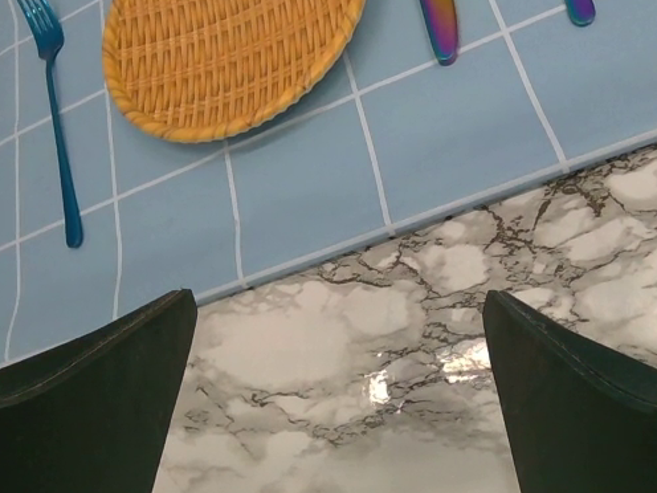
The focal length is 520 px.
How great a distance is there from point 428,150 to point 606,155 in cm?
8.0

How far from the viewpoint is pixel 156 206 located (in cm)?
31.5

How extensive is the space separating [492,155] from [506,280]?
0.192 feet

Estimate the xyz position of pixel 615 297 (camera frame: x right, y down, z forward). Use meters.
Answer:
(0.119, 0.021, 0.207)

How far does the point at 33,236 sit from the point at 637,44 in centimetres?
36.8

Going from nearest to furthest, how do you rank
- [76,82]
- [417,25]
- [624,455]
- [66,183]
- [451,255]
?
[624,455] → [451,255] → [417,25] → [66,183] → [76,82]

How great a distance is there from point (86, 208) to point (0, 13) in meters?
0.211

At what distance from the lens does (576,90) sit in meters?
0.230

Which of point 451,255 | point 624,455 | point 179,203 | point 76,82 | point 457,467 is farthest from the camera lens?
point 76,82

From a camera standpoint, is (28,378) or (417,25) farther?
(417,25)

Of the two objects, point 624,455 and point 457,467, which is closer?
point 624,455

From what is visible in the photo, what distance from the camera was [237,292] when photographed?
278 mm

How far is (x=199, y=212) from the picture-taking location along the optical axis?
30.0 centimetres

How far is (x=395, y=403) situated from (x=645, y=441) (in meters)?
0.175

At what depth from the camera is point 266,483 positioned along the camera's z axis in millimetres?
249

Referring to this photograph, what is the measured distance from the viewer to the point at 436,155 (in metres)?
0.250

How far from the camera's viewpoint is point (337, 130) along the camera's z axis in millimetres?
277

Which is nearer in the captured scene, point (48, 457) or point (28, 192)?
point (48, 457)

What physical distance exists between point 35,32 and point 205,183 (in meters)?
0.213

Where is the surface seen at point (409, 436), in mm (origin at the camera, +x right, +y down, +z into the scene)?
(36, 84, 228)

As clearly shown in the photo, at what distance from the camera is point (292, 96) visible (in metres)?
0.266

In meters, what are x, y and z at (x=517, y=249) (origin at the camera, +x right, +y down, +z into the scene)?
(0.085, 0.001, 0.227)

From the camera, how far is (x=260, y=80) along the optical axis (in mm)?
290
